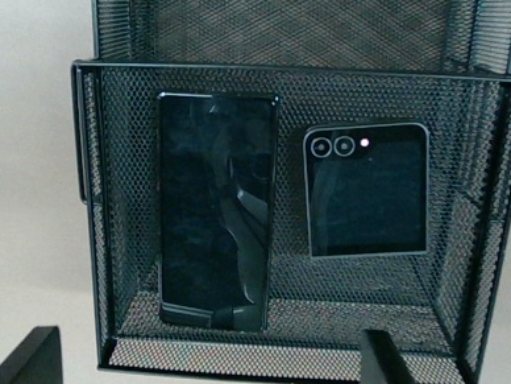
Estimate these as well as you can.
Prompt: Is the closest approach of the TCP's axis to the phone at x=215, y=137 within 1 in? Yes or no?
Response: No

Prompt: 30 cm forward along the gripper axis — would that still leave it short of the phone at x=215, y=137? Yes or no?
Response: No

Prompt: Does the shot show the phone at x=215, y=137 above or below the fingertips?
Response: Above

